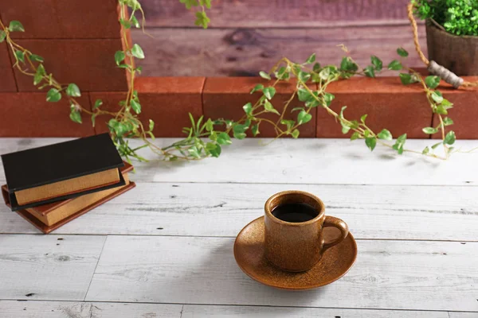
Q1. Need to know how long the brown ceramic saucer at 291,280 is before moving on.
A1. about 5.5 inches

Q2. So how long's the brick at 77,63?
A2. about 6.9 inches

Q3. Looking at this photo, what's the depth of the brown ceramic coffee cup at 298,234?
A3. about 39.9 inches

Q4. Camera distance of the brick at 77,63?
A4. about 52.5 inches

